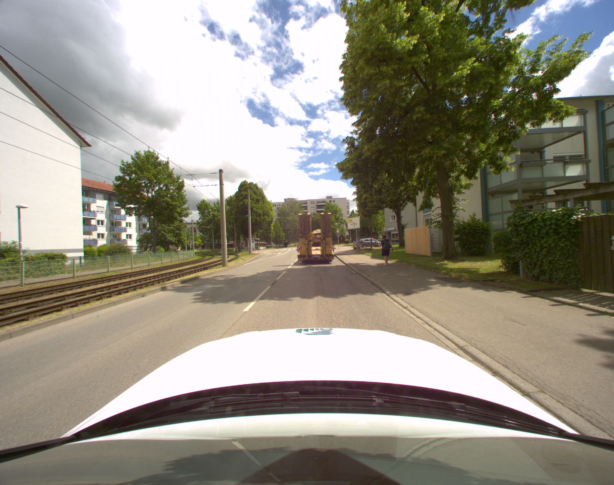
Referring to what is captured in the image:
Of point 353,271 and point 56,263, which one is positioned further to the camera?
point 56,263

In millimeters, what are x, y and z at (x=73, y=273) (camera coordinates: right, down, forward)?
(-13734, 1870, 13253)

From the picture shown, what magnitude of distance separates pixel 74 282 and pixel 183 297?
9307 millimetres

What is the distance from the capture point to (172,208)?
104ft

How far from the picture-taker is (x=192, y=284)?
8994 mm

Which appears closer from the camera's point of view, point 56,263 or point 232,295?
point 232,295

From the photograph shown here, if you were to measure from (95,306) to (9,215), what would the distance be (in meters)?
20.1

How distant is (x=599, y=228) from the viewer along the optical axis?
4.95m

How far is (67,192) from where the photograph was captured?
2085 cm

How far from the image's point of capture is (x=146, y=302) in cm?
626

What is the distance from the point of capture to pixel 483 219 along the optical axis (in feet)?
44.0

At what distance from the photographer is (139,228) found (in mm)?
56489

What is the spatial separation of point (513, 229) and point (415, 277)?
3.15 meters

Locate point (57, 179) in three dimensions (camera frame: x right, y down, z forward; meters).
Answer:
(-22.12, -5.27, 20.01)

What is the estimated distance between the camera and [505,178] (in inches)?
526

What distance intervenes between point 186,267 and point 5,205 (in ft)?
42.2

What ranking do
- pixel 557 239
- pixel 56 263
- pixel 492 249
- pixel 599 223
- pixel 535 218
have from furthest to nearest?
1. pixel 56 263
2. pixel 492 249
3. pixel 535 218
4. pixel 557 239
5. pixel 599 223

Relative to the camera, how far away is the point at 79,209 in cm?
2177

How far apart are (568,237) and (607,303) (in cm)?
173

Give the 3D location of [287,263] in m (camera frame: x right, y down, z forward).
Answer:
(-1.73, 1.63, 16.87)

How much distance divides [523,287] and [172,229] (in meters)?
43.9

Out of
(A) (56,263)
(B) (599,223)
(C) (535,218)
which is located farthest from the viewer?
(A) (56,263)

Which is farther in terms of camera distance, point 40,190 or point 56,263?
point 40,190
